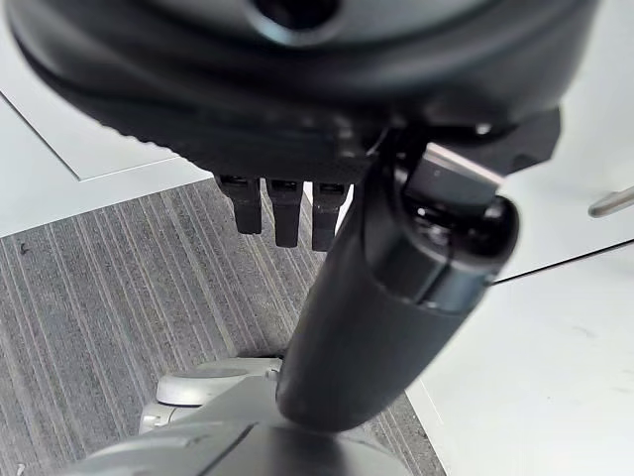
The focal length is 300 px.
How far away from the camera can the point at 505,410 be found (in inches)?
14.83

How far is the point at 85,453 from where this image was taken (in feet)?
1.65

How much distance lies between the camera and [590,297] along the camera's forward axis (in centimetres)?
22.3

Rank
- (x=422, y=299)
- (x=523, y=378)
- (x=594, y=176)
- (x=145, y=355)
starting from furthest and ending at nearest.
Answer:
(x=145, y=355) > (x=523, y=378) > (x=594, y=176) > (x=422, y=299)

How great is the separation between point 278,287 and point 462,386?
40.5cm

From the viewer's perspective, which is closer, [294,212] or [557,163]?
[294,212]

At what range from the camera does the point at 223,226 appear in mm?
682

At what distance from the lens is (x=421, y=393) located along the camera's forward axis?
23.48 inches

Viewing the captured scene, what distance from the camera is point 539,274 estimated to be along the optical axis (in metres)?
0.26

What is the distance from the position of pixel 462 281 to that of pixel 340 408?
0.147 feet

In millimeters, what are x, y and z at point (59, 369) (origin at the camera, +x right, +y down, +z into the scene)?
(-472, 212, 526)

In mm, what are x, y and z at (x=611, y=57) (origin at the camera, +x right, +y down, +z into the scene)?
(157, -106, 162)

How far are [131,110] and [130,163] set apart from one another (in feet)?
1.99

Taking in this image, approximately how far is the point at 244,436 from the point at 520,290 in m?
0.27

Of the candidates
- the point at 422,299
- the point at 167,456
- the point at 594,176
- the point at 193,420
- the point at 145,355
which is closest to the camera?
the point at 422,299

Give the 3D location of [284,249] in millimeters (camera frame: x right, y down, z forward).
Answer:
(-105, 1, 707)

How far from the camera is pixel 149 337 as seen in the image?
57.8cm

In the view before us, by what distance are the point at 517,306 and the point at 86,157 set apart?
642mm

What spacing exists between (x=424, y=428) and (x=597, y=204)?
2.070ft

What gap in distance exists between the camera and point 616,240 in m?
0.19

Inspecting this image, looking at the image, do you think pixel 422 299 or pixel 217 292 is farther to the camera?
pixel 217 292

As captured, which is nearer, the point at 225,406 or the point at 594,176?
the point at 225,406

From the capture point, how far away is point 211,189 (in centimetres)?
69.7
